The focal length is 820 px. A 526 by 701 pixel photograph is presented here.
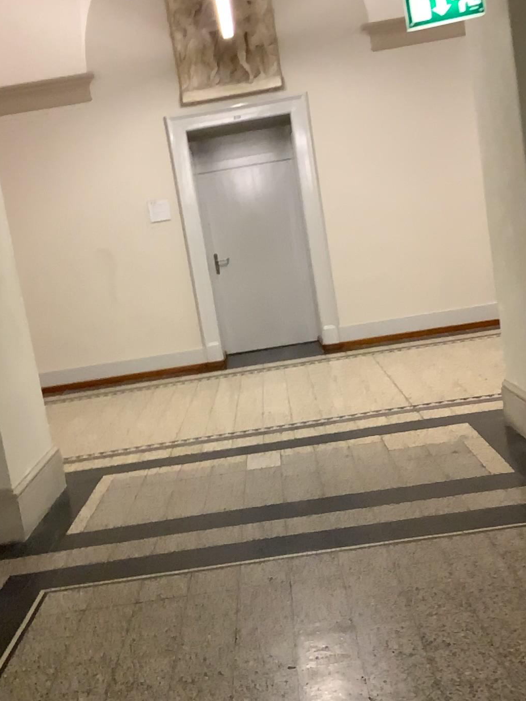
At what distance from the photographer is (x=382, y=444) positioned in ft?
15.1

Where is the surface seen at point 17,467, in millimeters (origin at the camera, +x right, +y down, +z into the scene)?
(-1277, 609, 4245)

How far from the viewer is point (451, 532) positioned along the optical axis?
3.35 metres

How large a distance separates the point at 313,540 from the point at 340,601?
1.91 feet

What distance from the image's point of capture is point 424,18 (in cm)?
396

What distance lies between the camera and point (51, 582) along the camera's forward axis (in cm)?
339

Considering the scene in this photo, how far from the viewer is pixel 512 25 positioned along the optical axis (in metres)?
3.79

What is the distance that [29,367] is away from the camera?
15.1 feet

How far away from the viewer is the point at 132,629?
292cm

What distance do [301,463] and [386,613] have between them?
1.74m

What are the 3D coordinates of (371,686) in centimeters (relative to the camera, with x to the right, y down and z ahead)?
(31, 96, 239)

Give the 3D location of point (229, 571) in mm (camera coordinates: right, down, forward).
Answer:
(-137, 880, 3294)

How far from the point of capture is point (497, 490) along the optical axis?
12.2ft

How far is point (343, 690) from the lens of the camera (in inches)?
94.0

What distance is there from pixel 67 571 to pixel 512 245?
8.72 feet
